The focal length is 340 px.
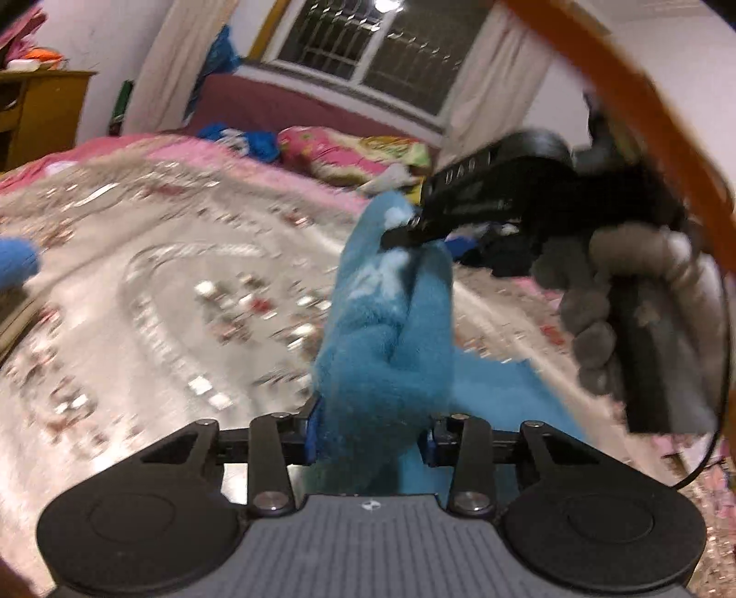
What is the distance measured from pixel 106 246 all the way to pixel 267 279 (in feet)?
0.725

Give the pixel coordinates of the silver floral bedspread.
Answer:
[161, 299]

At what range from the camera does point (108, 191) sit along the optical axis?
17.25 inches

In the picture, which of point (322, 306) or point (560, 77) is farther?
point (560, 77)

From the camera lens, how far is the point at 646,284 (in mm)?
100

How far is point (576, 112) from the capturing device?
167.3 cm

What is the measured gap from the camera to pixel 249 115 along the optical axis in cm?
171.1

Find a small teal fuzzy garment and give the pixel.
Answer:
(382,364)

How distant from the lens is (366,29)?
1759 millimetres

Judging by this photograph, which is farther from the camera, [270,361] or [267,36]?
[267,36]

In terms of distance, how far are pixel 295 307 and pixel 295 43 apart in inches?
94.44

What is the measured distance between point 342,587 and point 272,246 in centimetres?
51.5

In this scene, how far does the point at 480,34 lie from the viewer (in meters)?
1.708

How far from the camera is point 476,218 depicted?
0.155m

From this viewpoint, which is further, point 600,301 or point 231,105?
point 231,105

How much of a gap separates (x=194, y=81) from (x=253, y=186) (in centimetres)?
159.7

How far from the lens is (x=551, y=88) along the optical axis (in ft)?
5.785

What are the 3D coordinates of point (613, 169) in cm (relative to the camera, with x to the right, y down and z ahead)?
(9.1, -5.6, 9.5)

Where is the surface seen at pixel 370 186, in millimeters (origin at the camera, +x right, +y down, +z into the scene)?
(2, -614, 1523)
